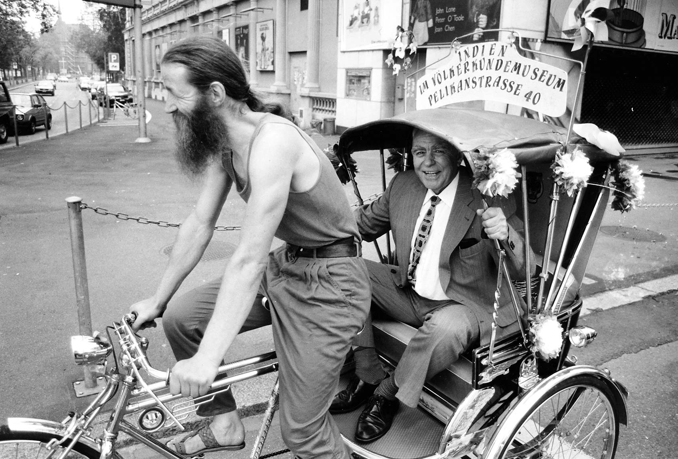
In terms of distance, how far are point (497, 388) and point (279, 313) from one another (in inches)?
45.0

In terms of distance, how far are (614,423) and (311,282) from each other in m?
1.69

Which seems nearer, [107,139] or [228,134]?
[228,134]

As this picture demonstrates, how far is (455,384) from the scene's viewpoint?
2.54 metres

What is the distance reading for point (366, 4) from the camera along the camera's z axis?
15.6 m

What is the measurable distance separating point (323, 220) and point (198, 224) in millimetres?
606

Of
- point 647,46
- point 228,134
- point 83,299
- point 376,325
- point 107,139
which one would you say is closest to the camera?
point 228,134

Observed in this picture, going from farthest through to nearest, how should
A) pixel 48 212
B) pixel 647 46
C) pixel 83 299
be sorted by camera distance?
pixel 647 46 > pixel 48 212 > pixel 83 299

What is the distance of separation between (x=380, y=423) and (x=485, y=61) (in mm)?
1876

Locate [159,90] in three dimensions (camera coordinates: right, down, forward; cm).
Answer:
(-1346, -1043, 4156)

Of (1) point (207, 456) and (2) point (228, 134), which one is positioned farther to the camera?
(1) point (207, 456)

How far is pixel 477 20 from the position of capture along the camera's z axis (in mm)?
12352

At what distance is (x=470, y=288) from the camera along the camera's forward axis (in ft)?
8.87

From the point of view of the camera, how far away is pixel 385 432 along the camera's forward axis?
2709 mm

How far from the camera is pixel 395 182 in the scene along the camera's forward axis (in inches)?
121

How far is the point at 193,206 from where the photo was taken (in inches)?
334

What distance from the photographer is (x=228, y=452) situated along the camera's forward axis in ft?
9.86

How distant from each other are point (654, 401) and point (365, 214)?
2258 mm

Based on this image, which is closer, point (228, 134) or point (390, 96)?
point (228, 134)

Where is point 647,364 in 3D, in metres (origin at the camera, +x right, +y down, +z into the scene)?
(2.24, 0.98, 4.05)

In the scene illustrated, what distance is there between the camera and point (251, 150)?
6.29 feet

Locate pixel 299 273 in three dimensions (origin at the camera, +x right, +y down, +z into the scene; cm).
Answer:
(-16, 17, 220)

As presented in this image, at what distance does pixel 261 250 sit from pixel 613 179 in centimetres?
175
